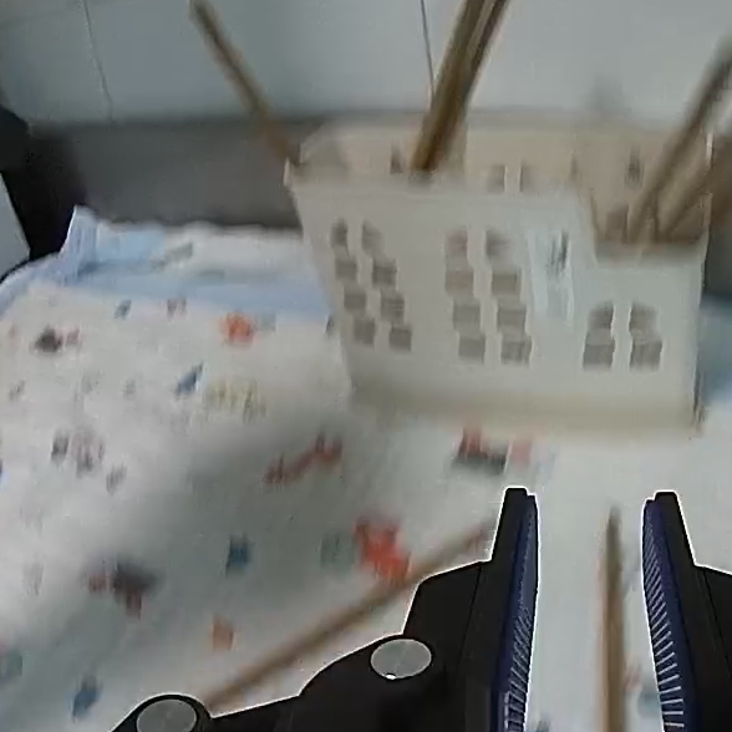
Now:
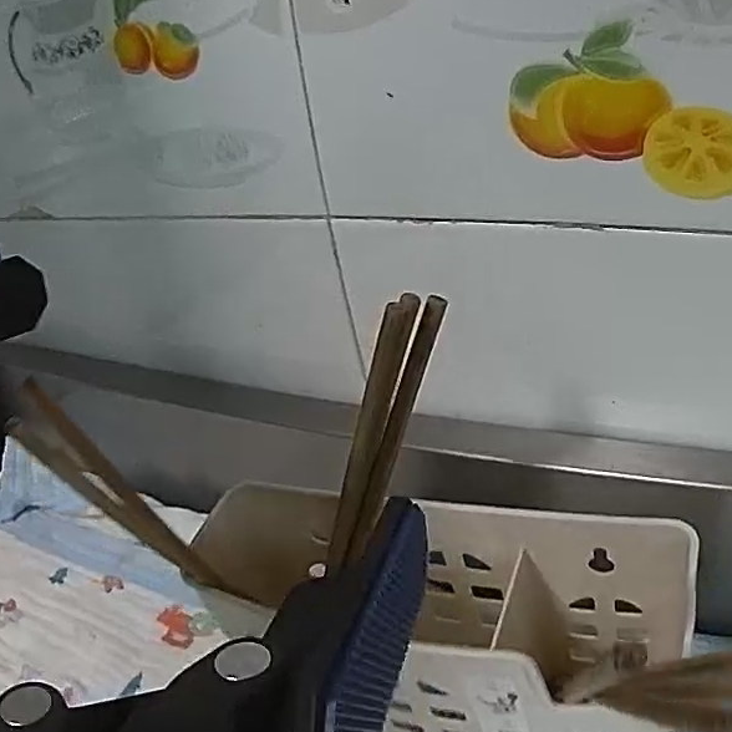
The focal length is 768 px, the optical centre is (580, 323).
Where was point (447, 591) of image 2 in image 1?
hidden
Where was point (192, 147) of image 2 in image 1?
out of view
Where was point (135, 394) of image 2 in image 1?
[217, 131]
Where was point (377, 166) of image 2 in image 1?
out of view
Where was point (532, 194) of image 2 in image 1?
out of view
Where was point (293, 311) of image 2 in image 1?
[375, 35]
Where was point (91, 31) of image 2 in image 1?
out of view
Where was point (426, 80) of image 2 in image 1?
out of view
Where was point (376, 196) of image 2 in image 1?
out of view
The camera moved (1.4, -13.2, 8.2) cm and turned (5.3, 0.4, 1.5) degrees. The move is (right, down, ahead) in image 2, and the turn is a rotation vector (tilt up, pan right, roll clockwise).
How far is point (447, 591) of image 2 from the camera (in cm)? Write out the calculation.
Match in image 1: hidden, so can't triangulate
Depth ≈ 31.5 cm
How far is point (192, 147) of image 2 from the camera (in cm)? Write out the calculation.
Match in image 1: out of view, so can't triangulate
Depth ≈ 35.2 cm
